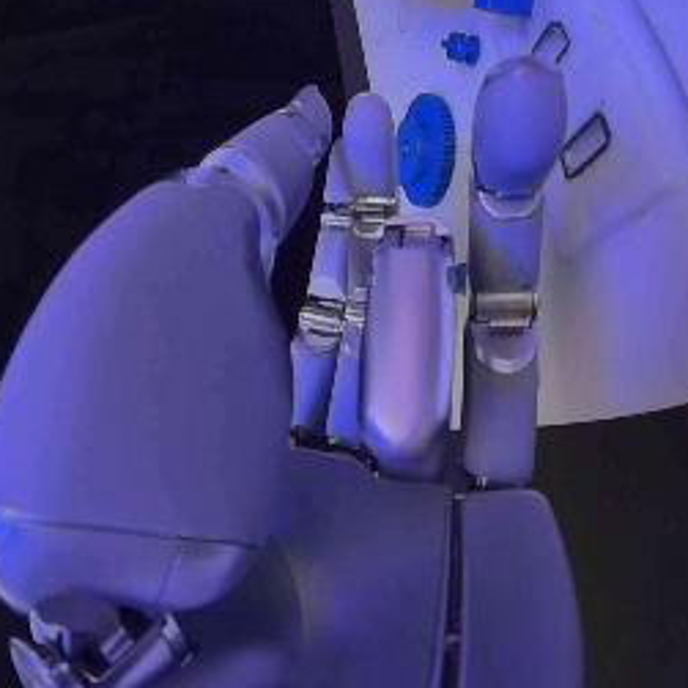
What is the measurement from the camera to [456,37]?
0.17 metres

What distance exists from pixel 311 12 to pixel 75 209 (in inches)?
21.44

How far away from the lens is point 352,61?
0.36 metres

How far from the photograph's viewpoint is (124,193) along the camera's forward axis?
49.5 centimetres

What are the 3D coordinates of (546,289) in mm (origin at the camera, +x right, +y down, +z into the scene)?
(91, -15, 155)

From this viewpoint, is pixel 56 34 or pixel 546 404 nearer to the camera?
pixel 546 404

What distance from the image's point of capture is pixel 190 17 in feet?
1.77

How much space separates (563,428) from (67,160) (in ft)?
2.28

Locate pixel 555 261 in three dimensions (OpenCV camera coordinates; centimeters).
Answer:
(9.3, -2.3, 14.8)

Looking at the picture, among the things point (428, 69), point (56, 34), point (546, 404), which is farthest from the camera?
point (56, 34)

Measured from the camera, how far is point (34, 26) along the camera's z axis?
45.3cm

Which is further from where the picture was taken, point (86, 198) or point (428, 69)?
point (86, 198)

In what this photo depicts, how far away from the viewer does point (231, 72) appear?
54.6 cm

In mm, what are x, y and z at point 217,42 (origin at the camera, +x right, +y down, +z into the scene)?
(-219, -442, 546)

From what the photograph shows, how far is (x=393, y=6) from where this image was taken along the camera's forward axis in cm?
25.0

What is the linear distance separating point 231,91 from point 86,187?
11.31 inches

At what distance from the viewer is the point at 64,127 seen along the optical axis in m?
0.47

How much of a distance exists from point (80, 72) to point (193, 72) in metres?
0.23

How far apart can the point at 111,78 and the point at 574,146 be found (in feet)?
2.32

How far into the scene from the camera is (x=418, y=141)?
21.6 cm

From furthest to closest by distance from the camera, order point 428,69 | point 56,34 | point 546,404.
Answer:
point 56,34 → point 428,69 → point 546,404

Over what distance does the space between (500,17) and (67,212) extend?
61.7 centimetres
